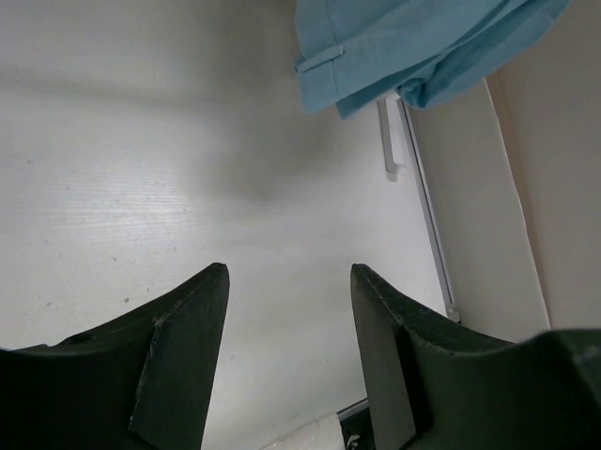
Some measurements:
- Any idea how far point [439, 265] is from point [225, 378] (cm)? Answer in a sentence.
- The direct distance between point [439, 265] and point [225, 378] works out to 50.7 centimeters.
- Any idea how far point [405, 374] is from point [480, 198] (cm)? Answer in a sentence.
- The direct distance between point [405, 374] and point [480, 198] works out to 75.7 centimeters.
- Any idea how far point [146, 362] is from point [124, 427] (cm)? Answer in a sentence.
- The direct distance between point [146, 362] and point [124, 427] works out to 1.2 centimeters.
- Is it point [225, 378] or point [405, 374] that's closer to the camera? Answer in a sentence.
- Comparing point [225, 378] with point [405, 374], the nearer to the camera is point [405, 374].
- Depth of point [480, 198] from the viewer (cm)? Answer in a sentence.
- From where the picture was taken, point [480, 198] is about 74.3 centimeters away.
- Tell me how far into the scene point [146, 362] sits, measured from the camera. (Unit: cm) Answer in a sentence.
- The z-distance from the camera to point [146, 362] is 7.4 centimeters.
